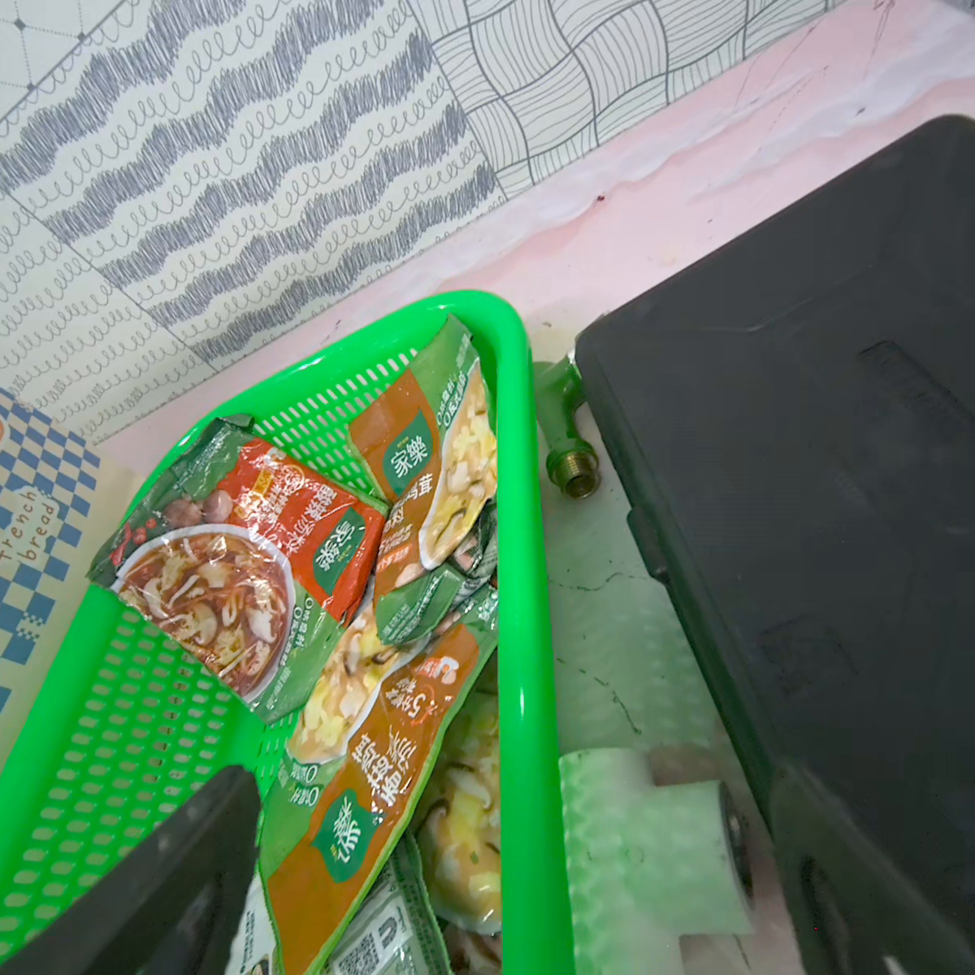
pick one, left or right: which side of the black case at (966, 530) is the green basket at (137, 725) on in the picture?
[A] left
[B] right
[A] left
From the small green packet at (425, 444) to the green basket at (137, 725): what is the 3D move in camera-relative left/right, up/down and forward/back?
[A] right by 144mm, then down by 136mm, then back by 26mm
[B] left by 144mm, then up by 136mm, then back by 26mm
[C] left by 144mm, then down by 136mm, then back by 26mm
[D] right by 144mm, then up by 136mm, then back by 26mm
[C] left by 144mm, then down by 136mm, then back by 26mm
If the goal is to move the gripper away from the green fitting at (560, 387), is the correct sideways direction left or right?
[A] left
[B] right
[A] left
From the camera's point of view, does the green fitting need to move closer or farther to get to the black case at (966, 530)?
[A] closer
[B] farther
[A] closer
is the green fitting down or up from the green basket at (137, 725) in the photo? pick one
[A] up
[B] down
[A] up
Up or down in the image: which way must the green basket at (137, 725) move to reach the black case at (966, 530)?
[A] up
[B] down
[A] up
